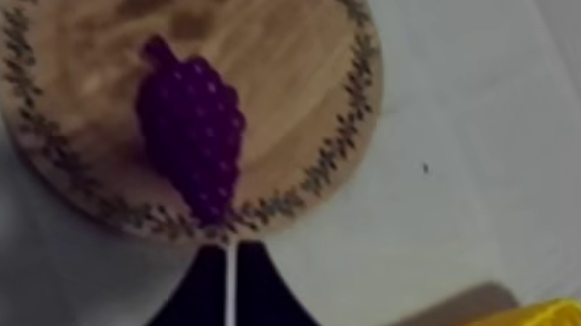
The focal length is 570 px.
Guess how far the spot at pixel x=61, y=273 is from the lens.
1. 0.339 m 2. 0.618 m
1. 0.339 m
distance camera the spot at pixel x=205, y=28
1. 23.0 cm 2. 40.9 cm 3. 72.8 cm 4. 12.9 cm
2. 40.9 cm
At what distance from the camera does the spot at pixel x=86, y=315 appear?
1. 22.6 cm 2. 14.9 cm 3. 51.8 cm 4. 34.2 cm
4. 34.2 cm
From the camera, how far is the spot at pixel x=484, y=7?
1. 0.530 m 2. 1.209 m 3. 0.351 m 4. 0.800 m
1. 0.530 m
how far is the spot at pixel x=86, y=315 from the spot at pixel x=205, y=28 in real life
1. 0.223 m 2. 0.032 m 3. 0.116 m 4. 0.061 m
1. 0.223 m
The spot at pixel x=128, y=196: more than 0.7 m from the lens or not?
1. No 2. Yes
1. No
